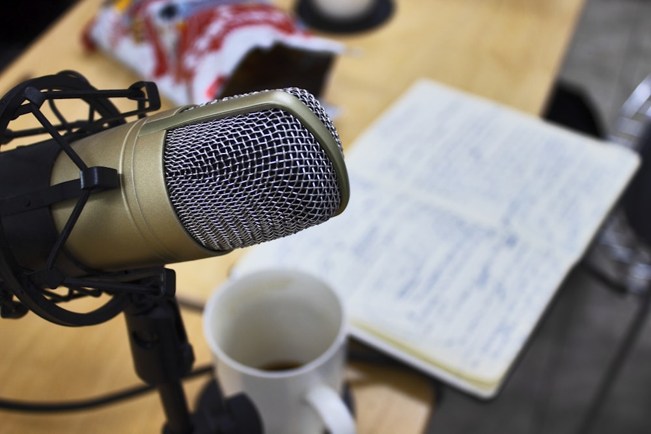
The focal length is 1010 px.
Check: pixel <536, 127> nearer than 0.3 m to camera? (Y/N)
N
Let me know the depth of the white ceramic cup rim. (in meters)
0.526 m
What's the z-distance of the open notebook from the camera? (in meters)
0.707 m
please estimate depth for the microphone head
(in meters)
0.387 m
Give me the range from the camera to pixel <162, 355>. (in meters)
0.478 m
